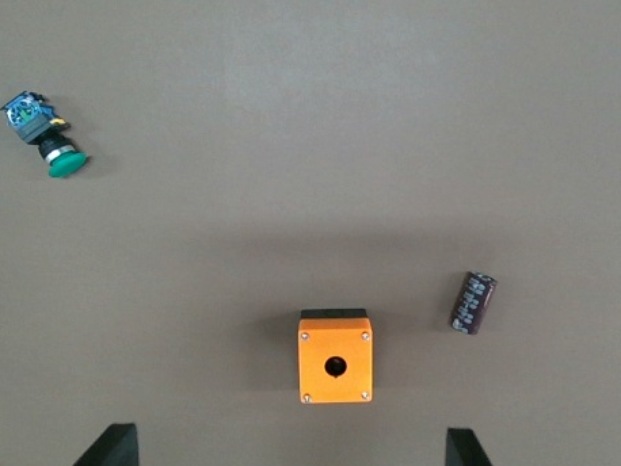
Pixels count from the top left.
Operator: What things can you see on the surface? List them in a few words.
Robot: Green-capped push button, orange-and-black box, dark cylinder
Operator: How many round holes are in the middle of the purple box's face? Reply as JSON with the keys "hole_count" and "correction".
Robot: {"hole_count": 1, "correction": "The box is orange, not purple."}
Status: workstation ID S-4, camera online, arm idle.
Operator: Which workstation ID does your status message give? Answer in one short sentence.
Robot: The workstation ID is S-4.
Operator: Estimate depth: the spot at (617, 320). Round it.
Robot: 56 centimetres
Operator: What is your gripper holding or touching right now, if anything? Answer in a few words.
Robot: Nothing
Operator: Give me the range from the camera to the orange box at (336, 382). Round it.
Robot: 51 centimetres
